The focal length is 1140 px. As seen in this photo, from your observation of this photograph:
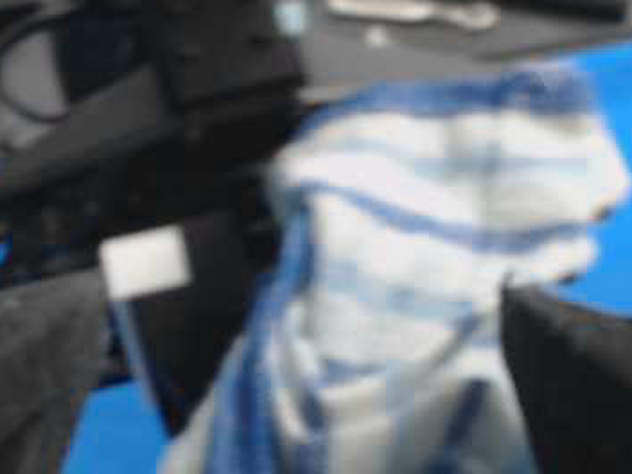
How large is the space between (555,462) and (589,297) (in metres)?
0.430

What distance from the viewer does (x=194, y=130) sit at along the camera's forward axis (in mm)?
222

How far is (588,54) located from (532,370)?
22.36 inches

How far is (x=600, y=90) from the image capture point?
67.1 centimetres

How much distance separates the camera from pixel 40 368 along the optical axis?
13.9 centimetres

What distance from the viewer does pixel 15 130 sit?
26.82 inches

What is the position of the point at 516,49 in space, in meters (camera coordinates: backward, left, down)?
(-0.715, -0.124, -0.116)

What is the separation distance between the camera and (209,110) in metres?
0.223

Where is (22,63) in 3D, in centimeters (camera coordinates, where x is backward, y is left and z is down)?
(-73.1, 18.8, -11.1)

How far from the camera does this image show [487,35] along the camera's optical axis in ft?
2.432

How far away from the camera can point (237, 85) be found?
223mm

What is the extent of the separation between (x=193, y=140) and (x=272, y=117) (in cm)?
1.6

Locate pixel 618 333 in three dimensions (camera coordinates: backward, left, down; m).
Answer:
(-0.131, -0.035, 0.011)

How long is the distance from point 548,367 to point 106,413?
1.380ft

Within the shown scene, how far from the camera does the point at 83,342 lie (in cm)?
15.7

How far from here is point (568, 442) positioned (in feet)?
0.459

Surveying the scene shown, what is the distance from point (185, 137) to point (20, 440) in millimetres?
95
